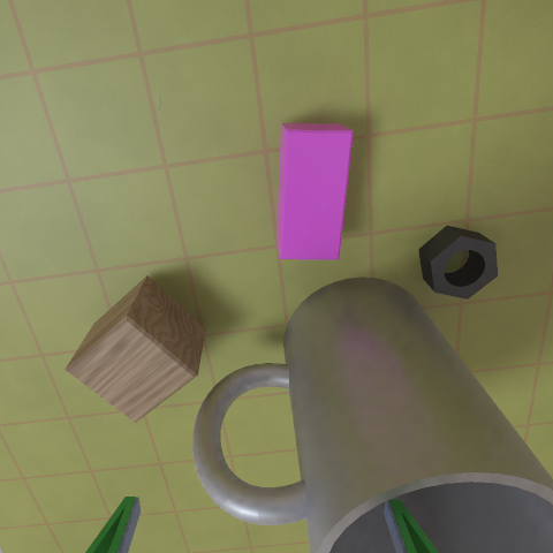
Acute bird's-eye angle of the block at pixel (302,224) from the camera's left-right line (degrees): 88
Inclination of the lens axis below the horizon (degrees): 65
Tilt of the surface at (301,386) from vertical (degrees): 0
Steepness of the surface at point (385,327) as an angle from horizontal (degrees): 90
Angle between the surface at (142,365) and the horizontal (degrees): 0
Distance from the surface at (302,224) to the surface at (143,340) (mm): 73
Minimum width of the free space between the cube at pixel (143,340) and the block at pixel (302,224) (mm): 54
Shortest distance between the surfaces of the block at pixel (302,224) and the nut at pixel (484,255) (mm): 40
